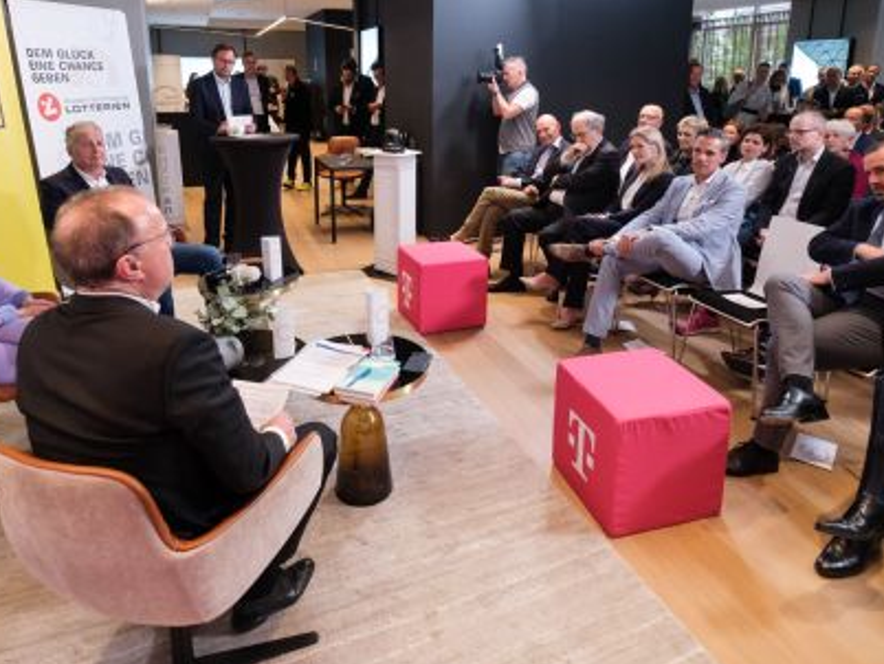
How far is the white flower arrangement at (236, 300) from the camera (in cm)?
246.3
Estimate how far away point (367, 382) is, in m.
2.182
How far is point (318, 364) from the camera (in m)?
2.295
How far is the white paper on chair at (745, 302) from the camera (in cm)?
331.2
